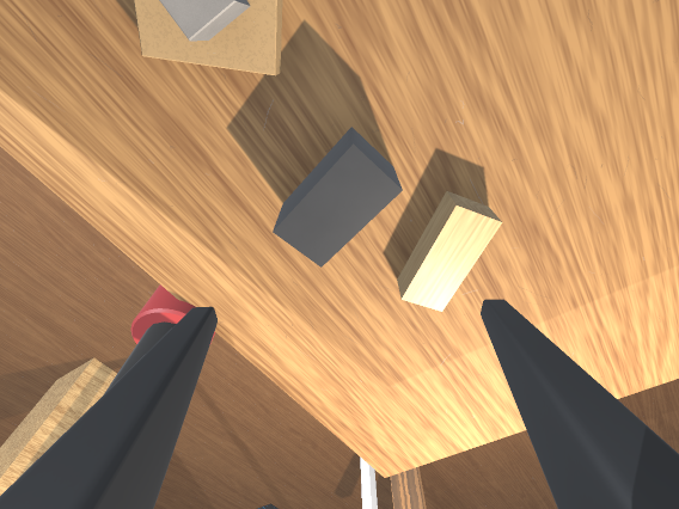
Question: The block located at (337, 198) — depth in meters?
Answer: 0.284m.

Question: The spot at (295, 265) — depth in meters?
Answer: 0.391m.

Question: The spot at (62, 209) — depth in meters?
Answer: 1.332m.

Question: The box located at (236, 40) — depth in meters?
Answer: 0.255m.

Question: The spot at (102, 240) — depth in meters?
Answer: 1.401m.

